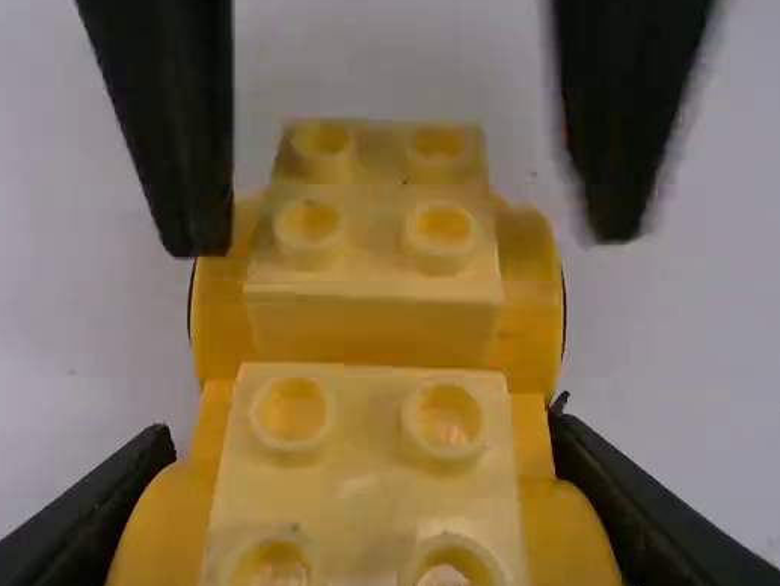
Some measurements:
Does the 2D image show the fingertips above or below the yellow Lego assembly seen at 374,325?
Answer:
Below
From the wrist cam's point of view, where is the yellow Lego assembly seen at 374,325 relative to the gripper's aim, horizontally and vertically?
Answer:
Right 0.1 inches, up 1.2 inches
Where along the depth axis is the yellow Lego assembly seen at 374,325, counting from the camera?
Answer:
2.9 inches
